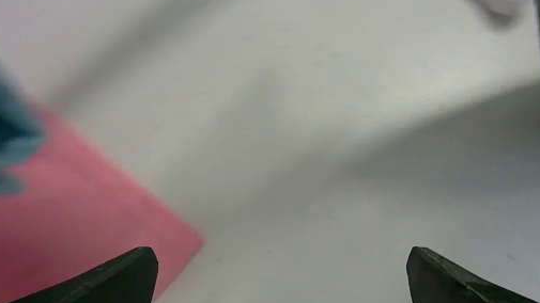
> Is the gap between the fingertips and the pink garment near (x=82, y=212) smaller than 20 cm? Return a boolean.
false
